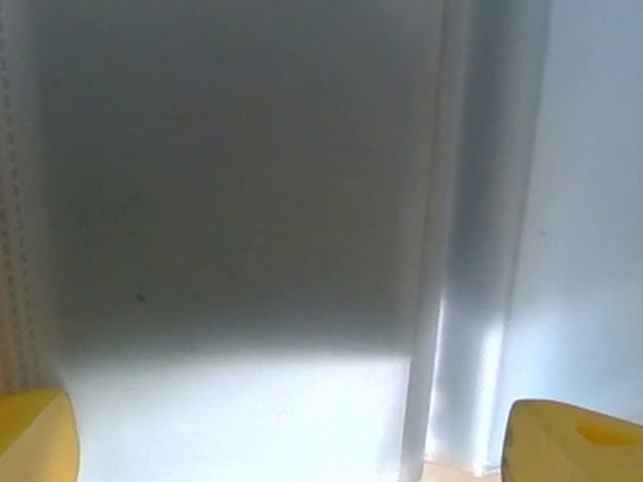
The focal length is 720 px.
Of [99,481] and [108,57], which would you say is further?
[99,481]

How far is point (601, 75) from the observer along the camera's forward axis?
99mm

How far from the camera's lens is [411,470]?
0.400ft

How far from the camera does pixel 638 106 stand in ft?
0.341

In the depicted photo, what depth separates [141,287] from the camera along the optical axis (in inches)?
3.58

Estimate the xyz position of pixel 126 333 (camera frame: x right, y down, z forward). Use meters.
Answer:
(-0.025, 0.012, 0.093)

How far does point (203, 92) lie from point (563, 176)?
53 millimetres

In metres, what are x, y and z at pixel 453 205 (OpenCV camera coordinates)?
(0.019, -0.005, 0.104)

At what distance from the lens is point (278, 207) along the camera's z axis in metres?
0.093

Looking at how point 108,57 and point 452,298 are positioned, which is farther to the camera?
point 452,298

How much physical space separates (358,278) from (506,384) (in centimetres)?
3.3

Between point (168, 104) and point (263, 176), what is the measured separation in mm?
15

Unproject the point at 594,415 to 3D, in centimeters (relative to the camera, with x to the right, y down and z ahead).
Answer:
(3.2, 2.0, 8.8)

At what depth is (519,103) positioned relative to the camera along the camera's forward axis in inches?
3.78

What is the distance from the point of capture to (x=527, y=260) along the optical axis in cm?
10.7

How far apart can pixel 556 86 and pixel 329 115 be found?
0.031m

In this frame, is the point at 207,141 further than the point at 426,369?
No

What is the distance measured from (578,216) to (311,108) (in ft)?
0.148

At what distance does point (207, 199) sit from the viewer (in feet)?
0.292

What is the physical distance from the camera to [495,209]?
10.3 cm
